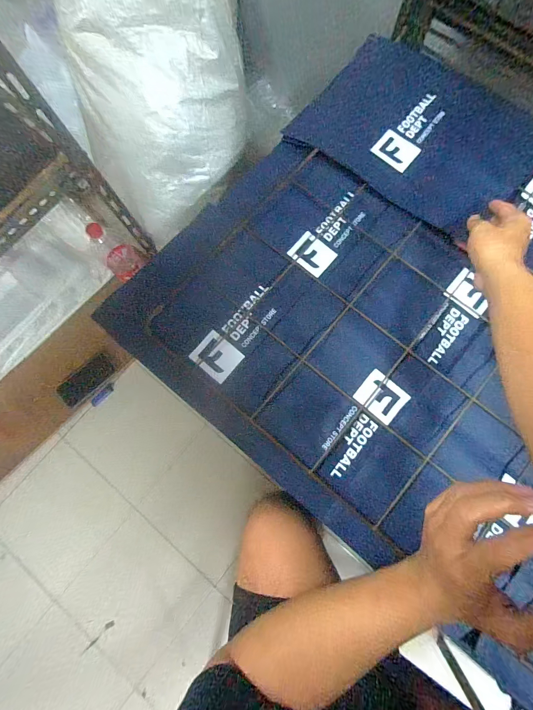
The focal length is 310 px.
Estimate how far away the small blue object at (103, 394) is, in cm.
91.9
